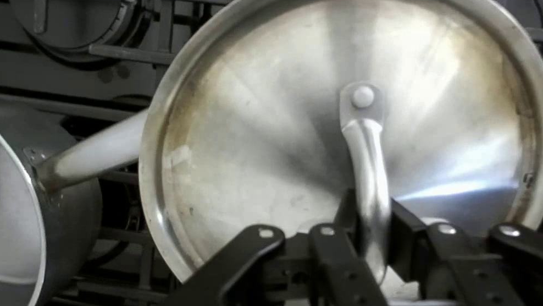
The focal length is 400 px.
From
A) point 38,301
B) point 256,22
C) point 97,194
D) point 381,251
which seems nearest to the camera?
point 381,251

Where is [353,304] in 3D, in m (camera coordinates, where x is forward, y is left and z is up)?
(0.086, -0.018, -0.033)

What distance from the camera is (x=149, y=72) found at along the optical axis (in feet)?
1.121

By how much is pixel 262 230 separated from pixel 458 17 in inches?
4.73

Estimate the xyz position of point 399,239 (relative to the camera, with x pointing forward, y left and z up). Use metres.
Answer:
(0.150, -0.049, -0.033)

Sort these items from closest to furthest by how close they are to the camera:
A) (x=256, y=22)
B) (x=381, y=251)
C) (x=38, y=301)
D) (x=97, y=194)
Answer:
(x=381, y=251)
(x=256, y=22)
(x=38, y=301)
(x=97, y=194)

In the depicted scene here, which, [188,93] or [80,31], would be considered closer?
[188,93]

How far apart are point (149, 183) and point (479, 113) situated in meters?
0.154

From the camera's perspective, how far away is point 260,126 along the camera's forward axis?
0.183m

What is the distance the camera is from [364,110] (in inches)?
6.68

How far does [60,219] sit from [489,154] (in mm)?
251

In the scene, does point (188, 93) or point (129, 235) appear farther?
point (129, 235)

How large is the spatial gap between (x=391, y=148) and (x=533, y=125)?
6.4 centimetres

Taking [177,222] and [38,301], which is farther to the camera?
[38,301]

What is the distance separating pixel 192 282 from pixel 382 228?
0.261 feet

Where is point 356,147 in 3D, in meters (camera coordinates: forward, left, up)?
(0.164, -0.035, 0.002)

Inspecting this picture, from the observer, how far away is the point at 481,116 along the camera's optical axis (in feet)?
0.577

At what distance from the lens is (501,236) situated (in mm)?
119

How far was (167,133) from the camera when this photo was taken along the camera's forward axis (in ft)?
0.632

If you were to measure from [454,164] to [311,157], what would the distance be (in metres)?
0.065

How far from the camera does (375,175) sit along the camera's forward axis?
15.7cm

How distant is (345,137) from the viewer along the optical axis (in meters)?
0.170

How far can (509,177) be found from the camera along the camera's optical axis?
180 mm
